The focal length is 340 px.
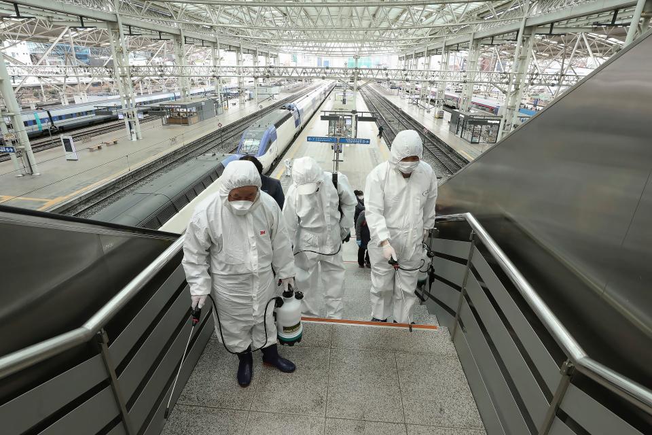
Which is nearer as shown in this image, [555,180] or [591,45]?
[555,180]

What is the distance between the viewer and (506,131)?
15859mm

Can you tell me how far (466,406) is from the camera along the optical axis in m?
2.17

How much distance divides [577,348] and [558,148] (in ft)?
3.65

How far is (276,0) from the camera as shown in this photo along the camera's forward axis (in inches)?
697

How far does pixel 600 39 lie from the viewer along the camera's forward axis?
1678 cm

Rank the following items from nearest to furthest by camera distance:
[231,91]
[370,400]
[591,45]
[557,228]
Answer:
[557,228] → [370,400] → [591,45] → [231,91]

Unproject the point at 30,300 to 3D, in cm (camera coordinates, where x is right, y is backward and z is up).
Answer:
(-109, -124, -30)

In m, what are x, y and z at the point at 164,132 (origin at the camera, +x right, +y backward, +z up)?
(-9.43, -19.66, 4.98)

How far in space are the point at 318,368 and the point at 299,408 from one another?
0.36 meters

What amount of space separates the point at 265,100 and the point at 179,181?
3035 cm

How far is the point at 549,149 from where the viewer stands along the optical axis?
76.3 inches

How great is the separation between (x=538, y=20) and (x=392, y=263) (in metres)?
14.1

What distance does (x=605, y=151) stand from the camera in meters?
1.51

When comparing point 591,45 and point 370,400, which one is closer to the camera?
point 370,400

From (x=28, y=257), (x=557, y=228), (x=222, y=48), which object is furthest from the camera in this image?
(x=222, y=48)

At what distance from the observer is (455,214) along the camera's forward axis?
128 inches

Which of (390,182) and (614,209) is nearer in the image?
(614,209)

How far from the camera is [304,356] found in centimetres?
261

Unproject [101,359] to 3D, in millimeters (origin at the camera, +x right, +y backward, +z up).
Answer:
(-998, -1495, -630)

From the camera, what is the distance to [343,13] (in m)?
24.2

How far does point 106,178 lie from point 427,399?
1269cm

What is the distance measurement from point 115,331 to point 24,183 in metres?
13.0
